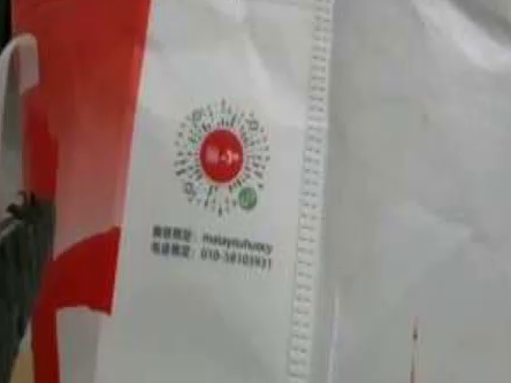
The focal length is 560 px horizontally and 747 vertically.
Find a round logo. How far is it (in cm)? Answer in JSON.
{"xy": [221, 154], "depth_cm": 27.6}
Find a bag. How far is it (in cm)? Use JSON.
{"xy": [290, 261], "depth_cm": 26.7}
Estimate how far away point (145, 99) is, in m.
0.281
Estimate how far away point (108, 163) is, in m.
0.281
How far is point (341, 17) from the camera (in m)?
0.294
